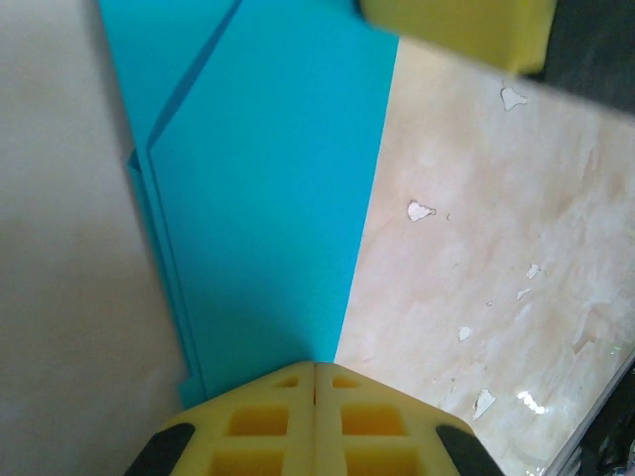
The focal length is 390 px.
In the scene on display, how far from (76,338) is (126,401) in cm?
1.5

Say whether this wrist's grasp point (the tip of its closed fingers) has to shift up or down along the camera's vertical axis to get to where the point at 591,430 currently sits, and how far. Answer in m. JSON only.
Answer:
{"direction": "down", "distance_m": 0.096}

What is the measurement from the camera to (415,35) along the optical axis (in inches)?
2.77

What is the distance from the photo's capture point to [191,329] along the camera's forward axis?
0.237ft

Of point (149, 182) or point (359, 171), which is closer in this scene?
point (149, 182)

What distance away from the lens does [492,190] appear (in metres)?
0.127

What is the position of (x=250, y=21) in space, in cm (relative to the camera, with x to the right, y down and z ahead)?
(-1.0, -3.8, 6.6)

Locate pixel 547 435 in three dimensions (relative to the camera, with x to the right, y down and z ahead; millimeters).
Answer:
(131, 108, 213)

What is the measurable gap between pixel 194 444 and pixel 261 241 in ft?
0.121

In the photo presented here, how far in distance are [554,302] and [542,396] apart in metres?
0.053

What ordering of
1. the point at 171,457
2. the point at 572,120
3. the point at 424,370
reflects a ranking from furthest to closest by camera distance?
the point at 572,120 → the point at 424,370 → the point at 171,457

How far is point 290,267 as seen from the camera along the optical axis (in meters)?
0.083

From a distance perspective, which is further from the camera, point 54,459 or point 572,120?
point 572,120

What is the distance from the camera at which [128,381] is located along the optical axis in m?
0.069

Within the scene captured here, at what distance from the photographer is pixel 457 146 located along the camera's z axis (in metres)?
0.111

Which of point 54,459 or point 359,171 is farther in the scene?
point 359,171

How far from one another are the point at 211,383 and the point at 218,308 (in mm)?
16

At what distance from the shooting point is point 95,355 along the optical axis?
0.213 feet

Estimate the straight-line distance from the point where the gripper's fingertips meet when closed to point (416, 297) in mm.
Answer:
41

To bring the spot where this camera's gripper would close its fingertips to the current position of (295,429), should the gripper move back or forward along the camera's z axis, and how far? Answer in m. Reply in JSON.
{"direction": "back", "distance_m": 0.031}

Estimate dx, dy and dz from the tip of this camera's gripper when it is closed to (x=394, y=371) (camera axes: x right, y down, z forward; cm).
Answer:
(2.4, 0.4, 2.2)

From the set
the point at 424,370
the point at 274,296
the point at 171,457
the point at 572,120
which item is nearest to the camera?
the point at 171,457

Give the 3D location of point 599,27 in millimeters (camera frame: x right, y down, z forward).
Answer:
(40, -30, 53)

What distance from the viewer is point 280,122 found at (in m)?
0.074

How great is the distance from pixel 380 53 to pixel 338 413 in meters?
0.074

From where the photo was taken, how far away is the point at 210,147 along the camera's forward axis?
6.7 centimetres

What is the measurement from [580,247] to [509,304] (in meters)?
0.064
